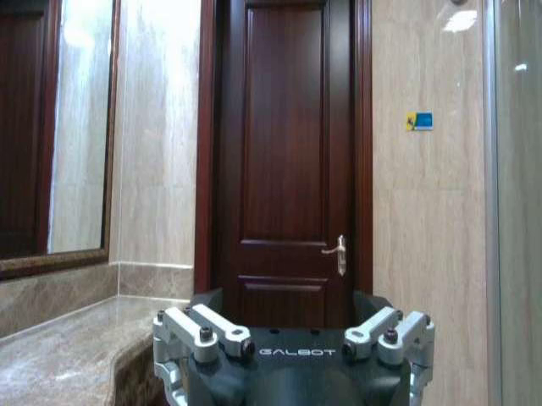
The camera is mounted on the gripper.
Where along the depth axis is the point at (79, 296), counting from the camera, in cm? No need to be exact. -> 107
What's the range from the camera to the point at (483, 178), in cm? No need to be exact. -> 128
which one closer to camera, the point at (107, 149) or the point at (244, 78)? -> point at (107, 149)
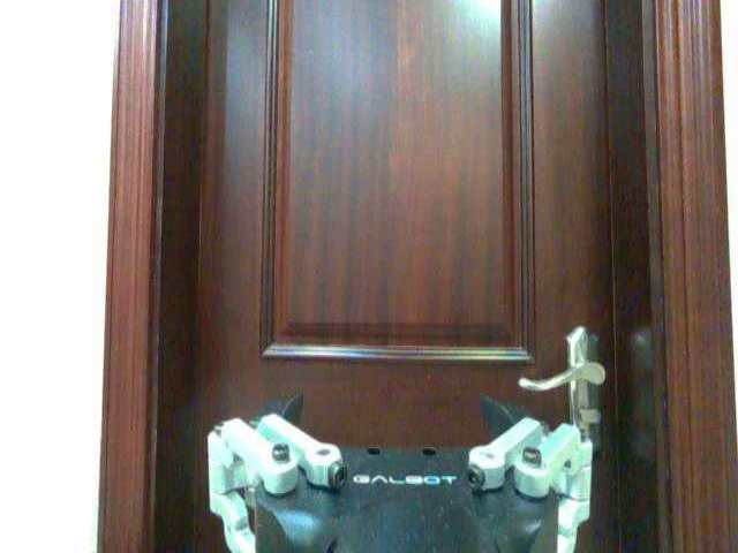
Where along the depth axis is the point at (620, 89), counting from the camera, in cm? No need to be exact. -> 56
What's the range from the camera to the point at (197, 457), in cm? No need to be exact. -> 65
